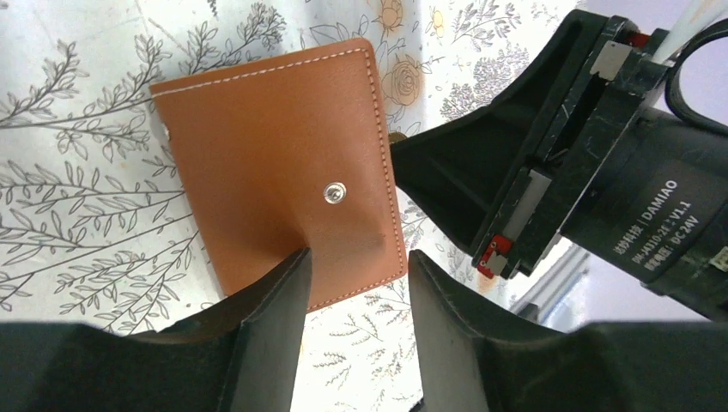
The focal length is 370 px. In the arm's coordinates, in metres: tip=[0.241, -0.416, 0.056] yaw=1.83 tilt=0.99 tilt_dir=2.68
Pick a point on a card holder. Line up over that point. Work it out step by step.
Card holder: pixel (275, 162)
Going straight down, the gripper lands at: (345, 251)
Offset right in the image ≈ -0.027 m
Offset up in the image ≈ 0.038 m
Image right, in the arm's axes = (cos(yaw), sin(yaw)) = (cos(1.83), sin(1.83)) = (-0.256, 0.967)
Image up, in the arm's axes = (-sin(yaw), cos(yaw)) = (-0.967, -0.256)
Move = offset right × image right + offset up × image up = -0.027 × (-0.256, 0.967) + 0.038 × (-0.967, -0.256) = (-0.030, -0.036) m
Target = tip + move = (0.241, -0.416) + (-0.030, -0.036) = (0.211, -0.452) m
Distance to move = √((-0.030)² + (-0.036)²) = 0.047 m
Lined up to begin with (within 0.02 m)? 0.047 ≥ 0.02, so no
